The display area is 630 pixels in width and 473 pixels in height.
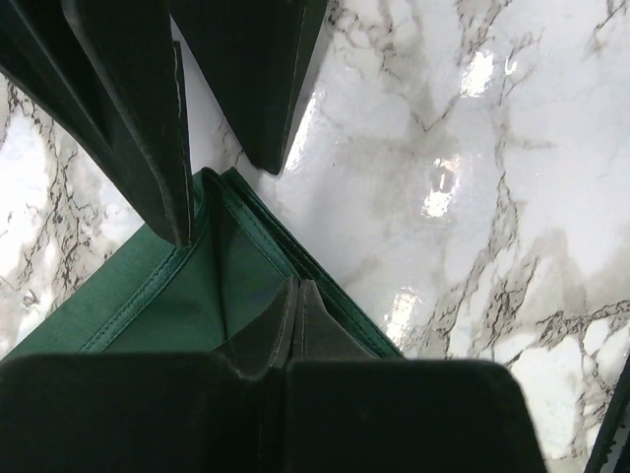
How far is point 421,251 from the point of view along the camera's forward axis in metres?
0.17

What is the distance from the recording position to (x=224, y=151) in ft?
0.56

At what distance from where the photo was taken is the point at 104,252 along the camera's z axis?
177 mm

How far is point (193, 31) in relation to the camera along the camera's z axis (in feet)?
0.48

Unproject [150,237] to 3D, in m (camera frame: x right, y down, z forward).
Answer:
(-0.075, -0.001, 0.172)

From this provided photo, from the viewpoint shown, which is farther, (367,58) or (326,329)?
(367,58)

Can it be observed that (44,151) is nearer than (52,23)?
No

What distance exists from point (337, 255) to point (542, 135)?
0.11 meters

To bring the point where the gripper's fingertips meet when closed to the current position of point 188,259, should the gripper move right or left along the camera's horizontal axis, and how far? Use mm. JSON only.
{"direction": "left", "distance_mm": 51}

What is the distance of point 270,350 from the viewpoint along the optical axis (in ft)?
0.27

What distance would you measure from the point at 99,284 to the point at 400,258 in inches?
5.41

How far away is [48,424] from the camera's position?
0.101 feet

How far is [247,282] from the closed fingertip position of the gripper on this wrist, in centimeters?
3.6

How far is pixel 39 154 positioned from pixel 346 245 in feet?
0.48

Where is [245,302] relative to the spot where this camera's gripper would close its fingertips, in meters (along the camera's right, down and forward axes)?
(-0.026, 0.009, 0.027)

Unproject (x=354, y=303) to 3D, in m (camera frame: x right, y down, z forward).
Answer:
(0.017, 0.028, 0.176)

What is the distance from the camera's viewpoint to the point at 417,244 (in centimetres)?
17.4

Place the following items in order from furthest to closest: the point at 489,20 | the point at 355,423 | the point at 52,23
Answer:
the point at 489,20
the point at 52,23
the point at 355,423

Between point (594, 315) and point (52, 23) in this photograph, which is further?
point (594, 315)

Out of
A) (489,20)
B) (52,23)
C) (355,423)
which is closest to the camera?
(355,423)

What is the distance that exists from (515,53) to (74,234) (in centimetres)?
21.4

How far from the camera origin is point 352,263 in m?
0.17

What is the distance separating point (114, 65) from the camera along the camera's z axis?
7.5 cm

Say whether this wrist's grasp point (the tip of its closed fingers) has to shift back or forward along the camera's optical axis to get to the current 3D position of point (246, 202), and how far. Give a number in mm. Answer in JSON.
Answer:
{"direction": "forward", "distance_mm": 22}

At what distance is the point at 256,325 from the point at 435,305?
0.10 m

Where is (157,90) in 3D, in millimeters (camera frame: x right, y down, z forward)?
(-36, -34, 87)

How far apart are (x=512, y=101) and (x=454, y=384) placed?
17.2 centimetres
